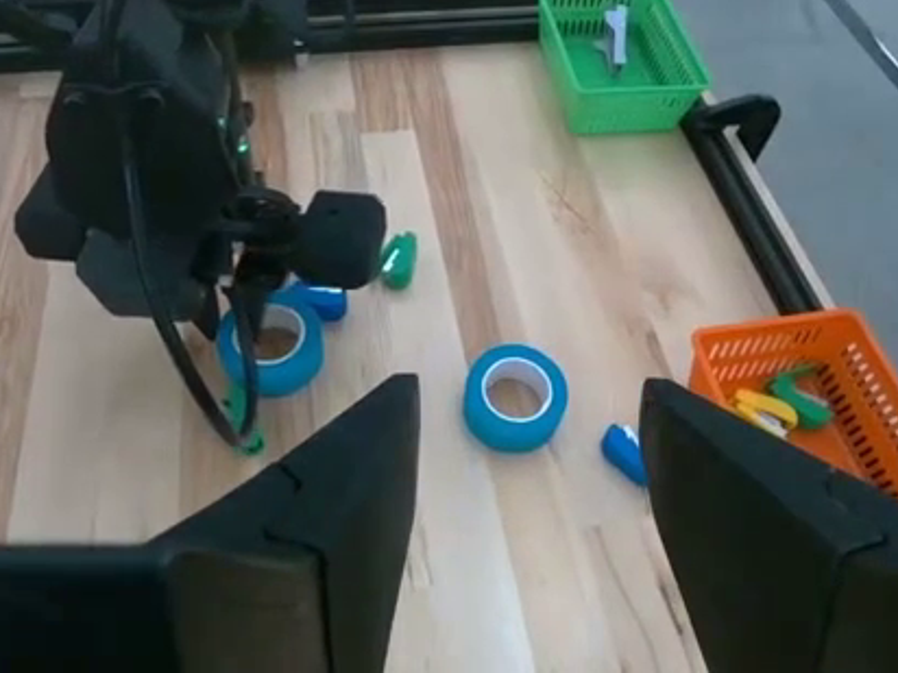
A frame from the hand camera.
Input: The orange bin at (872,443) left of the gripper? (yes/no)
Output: No
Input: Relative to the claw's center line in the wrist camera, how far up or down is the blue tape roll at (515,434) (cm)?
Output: down: 16.9
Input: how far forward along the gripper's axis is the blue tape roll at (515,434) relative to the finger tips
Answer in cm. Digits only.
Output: 25.6
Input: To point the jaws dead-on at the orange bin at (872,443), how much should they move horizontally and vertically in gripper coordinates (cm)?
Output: right: 23.3 / down: 18.1
